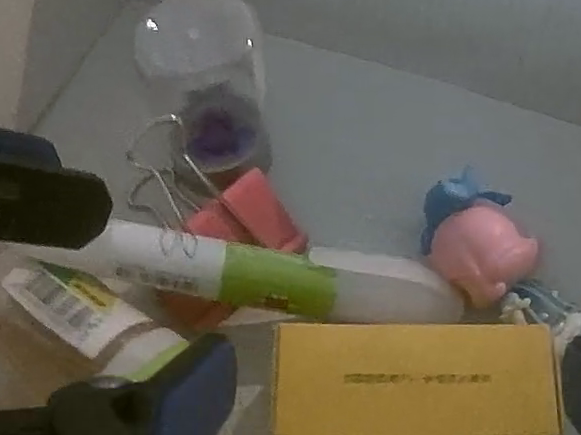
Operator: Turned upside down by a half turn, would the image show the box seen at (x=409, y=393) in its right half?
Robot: no
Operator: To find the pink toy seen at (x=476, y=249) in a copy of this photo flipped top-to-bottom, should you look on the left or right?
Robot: right
